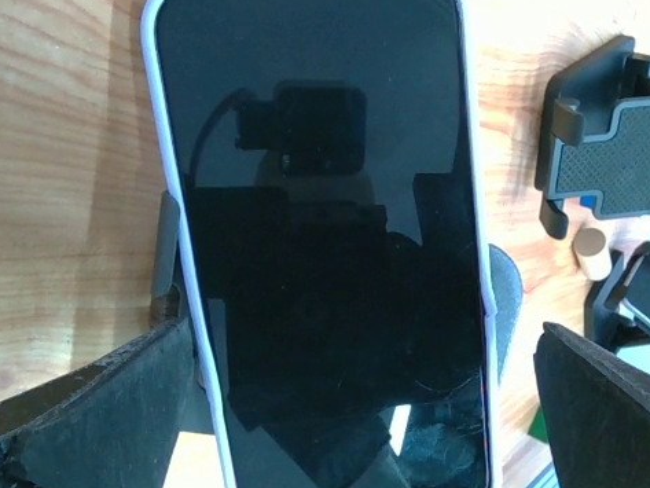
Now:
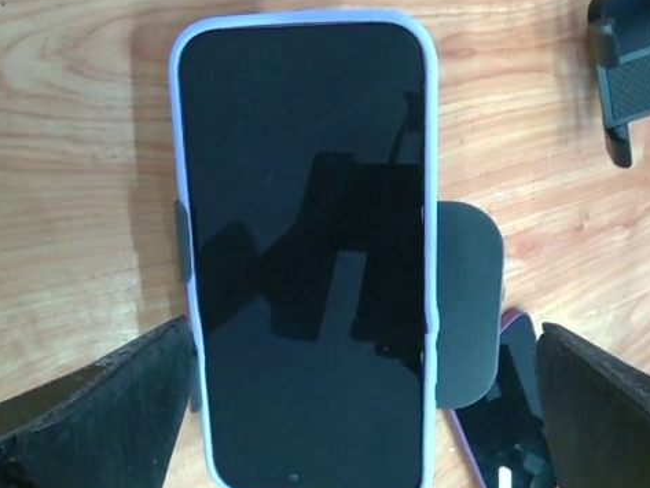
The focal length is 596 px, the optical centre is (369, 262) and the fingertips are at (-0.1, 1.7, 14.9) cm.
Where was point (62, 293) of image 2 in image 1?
[8, 270]
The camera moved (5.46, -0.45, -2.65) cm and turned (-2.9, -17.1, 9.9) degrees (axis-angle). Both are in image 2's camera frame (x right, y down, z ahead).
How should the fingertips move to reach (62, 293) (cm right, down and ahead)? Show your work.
Same point in image 1: (8, 270)
Lens distortion: small
With the camera's turn undone = (8, 270) rotated by (2.9, 17.1, -9.9) degrees = (222, 281)
Parallax in x = 222 - 62 = 160 px
Pixels from centre = 222 - 369 = -147 px
Depth = (focal length · move right - pixels from centre · move ahead) / parallax = (596 · 5.46 - (-147) · (-2.65)) / 160 = (3254.16 - 389.55) / 160 = 2864.61 / 160 = 17.9 cm
Right of the camera = (x - centre x) · depth / focal length = (62 - 369) · 17.9 / 596 = -9.2 cm
Down from the camera = (y - centre y) · depth / focal length = (293 - 262) · 17.9 / 596 = 0.9 cm
Offset = (right, down, depth) - fingertips = (-9.2, 0.9, 17.9) - (-0.1, 1.7, 14.9) = (-9.1, -0.8, 3.0) cm
Between the fingers? no
